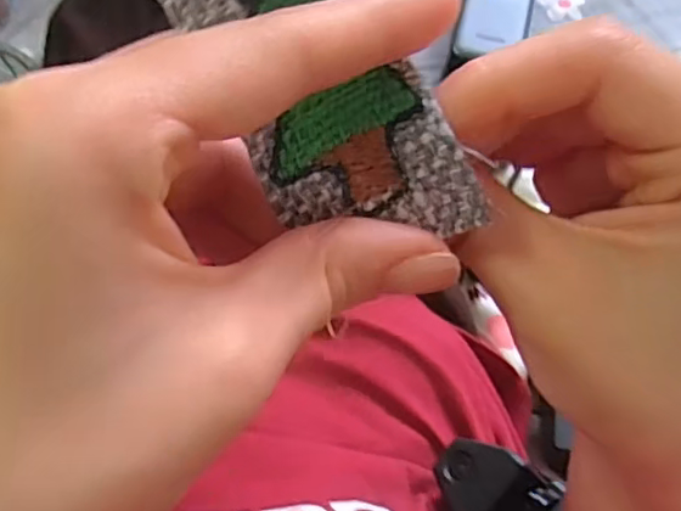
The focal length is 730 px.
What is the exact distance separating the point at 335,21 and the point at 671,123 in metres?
0.063

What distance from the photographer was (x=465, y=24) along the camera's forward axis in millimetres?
543

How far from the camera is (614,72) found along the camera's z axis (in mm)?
128

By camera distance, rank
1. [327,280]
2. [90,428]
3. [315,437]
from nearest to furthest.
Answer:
[90,428] < [327,280] < [315,437]

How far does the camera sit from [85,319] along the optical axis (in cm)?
9.7

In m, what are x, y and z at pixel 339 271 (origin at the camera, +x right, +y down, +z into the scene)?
(0.000, 0.003, 0.131)

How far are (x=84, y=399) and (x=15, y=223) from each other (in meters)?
0.025

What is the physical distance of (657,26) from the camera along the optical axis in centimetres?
58.1

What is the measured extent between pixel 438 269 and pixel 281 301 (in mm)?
32

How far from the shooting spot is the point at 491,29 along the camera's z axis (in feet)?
1.775

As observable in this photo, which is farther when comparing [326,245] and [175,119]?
[326,245]

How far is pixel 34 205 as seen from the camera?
9.3cm

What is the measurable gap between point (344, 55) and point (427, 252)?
41mm

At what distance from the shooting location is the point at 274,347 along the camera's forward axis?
0.119 metres

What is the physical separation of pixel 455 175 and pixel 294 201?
0.100 ft

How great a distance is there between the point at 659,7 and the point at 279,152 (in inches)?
22.07

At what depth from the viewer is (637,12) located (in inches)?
23.01

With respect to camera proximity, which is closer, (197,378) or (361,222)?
(197,378)

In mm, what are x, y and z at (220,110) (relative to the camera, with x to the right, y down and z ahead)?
(-18, -21, 104)

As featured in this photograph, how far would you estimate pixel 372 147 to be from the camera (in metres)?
0.136

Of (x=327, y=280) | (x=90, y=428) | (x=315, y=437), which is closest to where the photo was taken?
(x=90, y=428)

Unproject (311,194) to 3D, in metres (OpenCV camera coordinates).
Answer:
(-0.006, -0.012, 0.137)

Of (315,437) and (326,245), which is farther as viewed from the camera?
(315,437)
